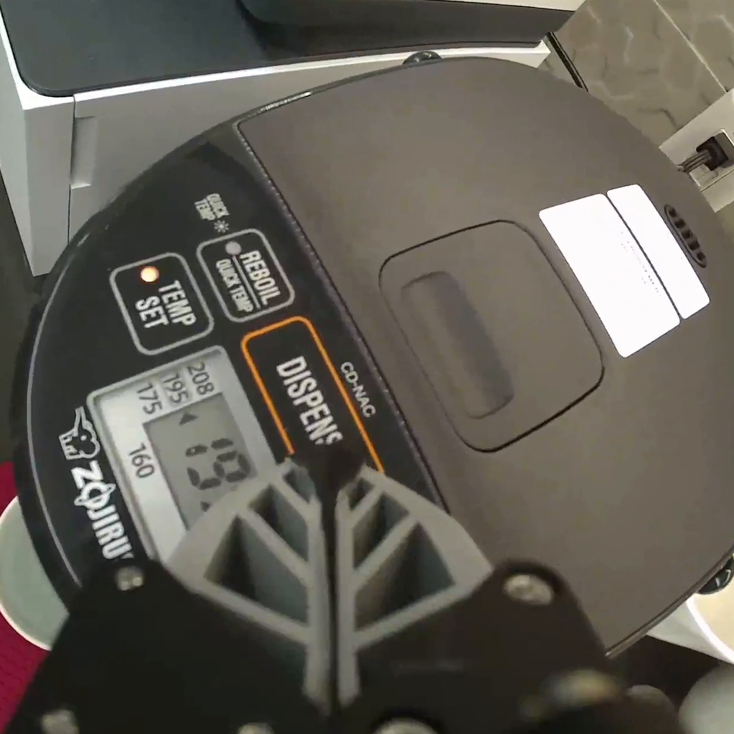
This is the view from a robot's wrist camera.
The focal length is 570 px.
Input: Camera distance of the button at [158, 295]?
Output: Approximately 13 cm.
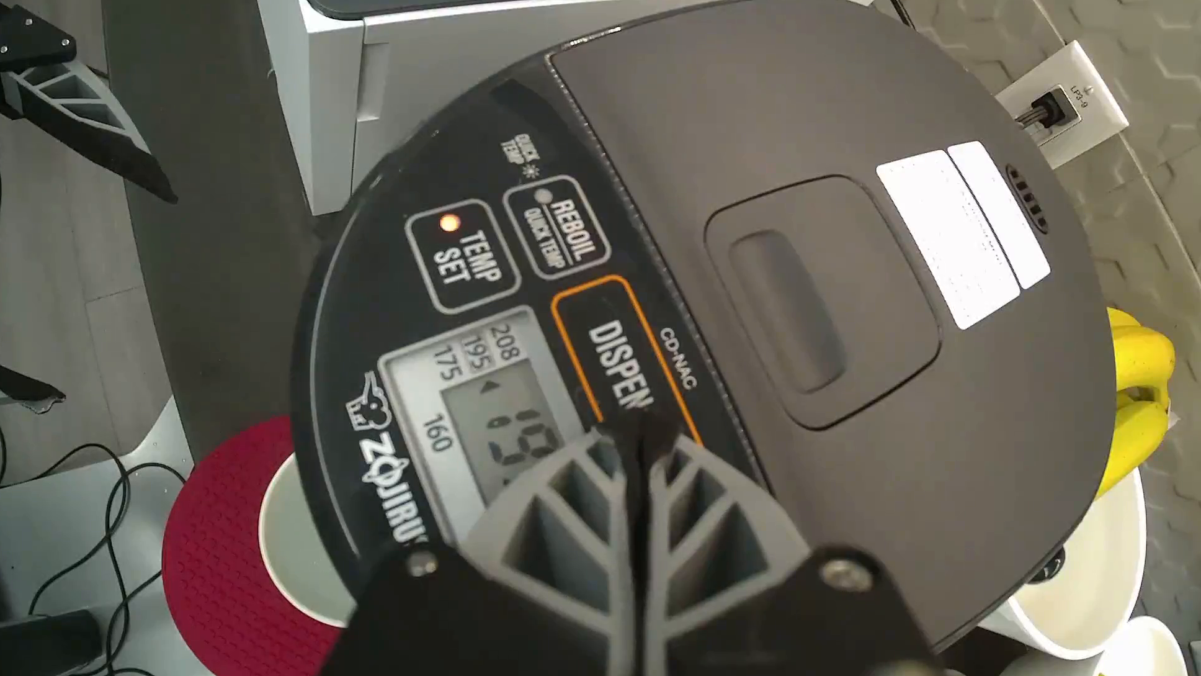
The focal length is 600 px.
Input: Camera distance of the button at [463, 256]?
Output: Approximately 13 cm.
